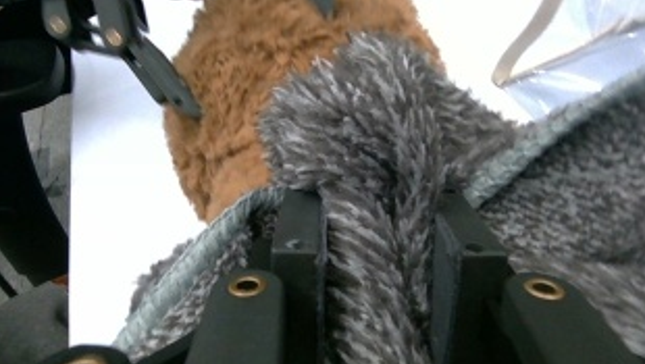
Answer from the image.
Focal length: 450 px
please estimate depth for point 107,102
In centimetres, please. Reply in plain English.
Measured from the camera, point 107,102 is 36.9 centimetres away.
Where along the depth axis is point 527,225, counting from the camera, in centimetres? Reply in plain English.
Point 527,225 has a depth from the camera of 10.2 centimetres.
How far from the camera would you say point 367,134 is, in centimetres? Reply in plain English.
In camera coordinates, point 367,134 has a depth of 9.4 centimetres.
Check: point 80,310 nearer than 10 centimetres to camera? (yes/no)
No.
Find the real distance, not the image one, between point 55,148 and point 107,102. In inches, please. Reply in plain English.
Point 107,102 lies at a distance from point 55,148 of about 50.3 inches.
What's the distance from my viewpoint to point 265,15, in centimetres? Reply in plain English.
Point 265,15 appears at a camera distance of 18.4 centimetres.
